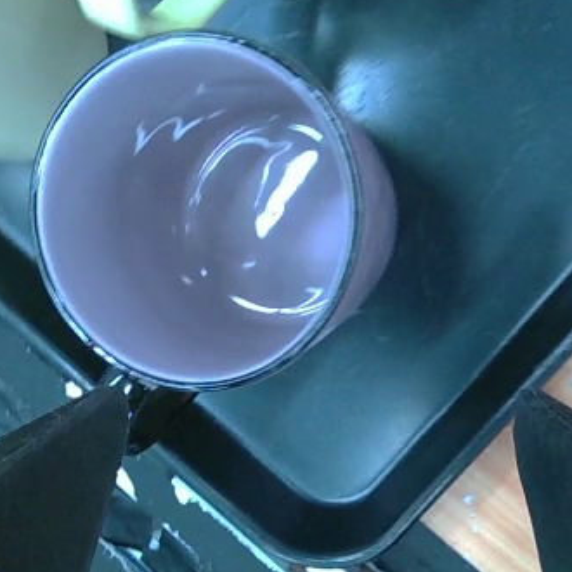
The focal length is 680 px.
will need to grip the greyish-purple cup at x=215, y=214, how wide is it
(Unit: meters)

Maybe 0.088 m.

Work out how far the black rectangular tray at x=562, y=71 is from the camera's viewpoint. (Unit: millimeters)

I'd estimate 223 mm.

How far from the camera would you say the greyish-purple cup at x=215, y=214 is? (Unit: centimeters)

The depth is 25.1 cm.

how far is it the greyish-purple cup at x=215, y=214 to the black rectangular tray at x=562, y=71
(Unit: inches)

That's roughly 5.2 in.

